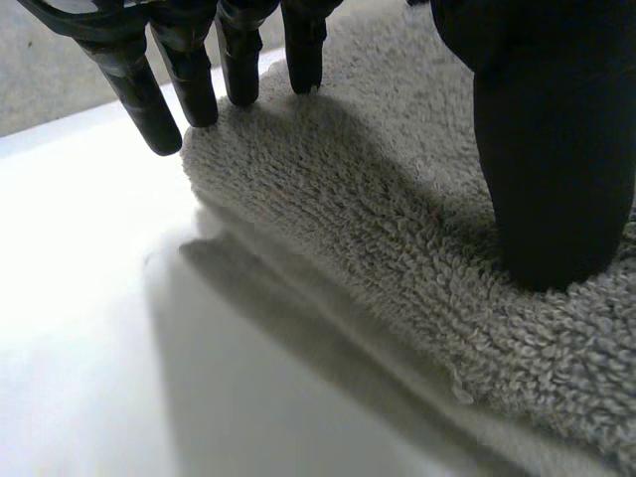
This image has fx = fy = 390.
Is the separation between pixel (98,101) and the camera under 27 centimeters?
No.
What distance separates pixel (98,127) from the camera? Tell me briefly.
It's about 53 centimeters away.
Out of pixel (140,145) and pixel (260,62), which one is the farther away? Tell me briefly.
I think pixel (260,62).
How far does pixel (260,62) sit from pixel (26,149)? Tell me briefly.
It's about 36 centimeters.
Camera-to-pixel (26,149) range? Tell me briefly.
That's 52 centimeters.
